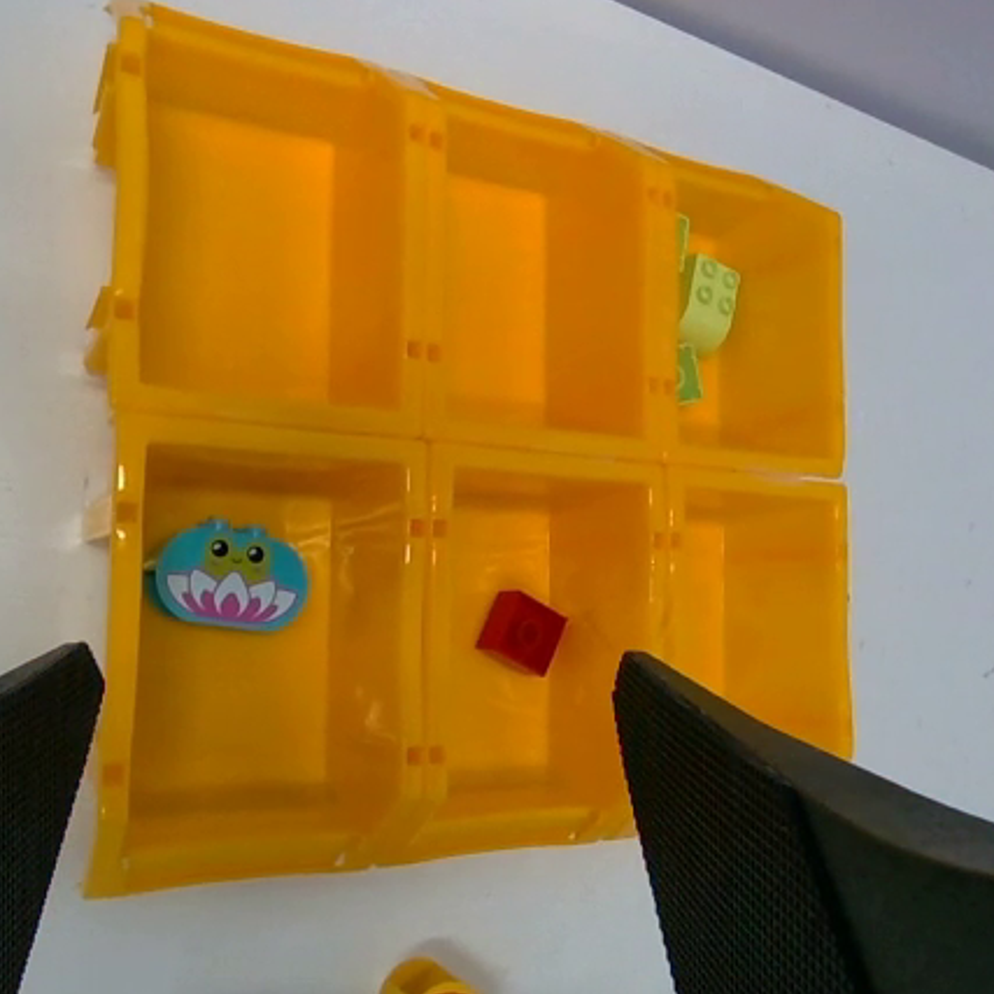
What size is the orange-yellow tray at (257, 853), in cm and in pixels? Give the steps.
True span ≈ 34.2 cm
Opposite edges: (467, 853), (473, 97)
Span in the image = √((473 - 467)² + (853 - 97)²) = 756 px
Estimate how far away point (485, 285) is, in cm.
45.7
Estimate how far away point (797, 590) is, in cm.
47.0
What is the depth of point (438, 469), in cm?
35.7
